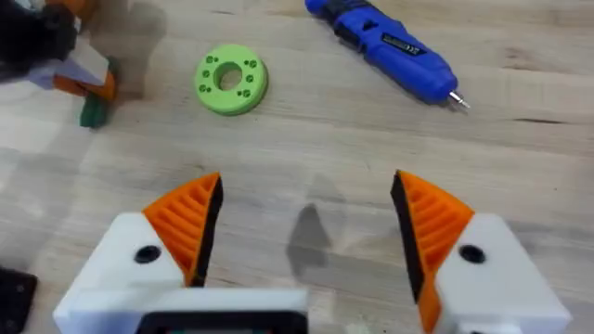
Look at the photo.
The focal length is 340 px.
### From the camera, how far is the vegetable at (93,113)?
43.4 centimeters.

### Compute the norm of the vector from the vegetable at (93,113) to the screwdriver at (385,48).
36.9 centimeters.

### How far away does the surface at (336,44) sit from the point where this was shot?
42.3 centimeters.

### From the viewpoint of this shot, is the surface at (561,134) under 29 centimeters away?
No.

